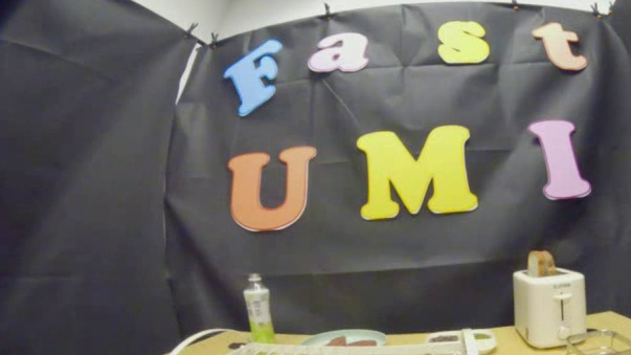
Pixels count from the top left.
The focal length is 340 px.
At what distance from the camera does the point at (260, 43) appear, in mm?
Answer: 1416 millimetres
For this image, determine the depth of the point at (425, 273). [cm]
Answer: 89.8 centimetres
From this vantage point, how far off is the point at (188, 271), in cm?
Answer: 114.9 centimetres
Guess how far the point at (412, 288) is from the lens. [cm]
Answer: 89.8 centimetres
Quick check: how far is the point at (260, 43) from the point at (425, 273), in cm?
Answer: 129.6 centimetres
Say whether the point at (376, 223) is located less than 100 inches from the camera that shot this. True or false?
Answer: True
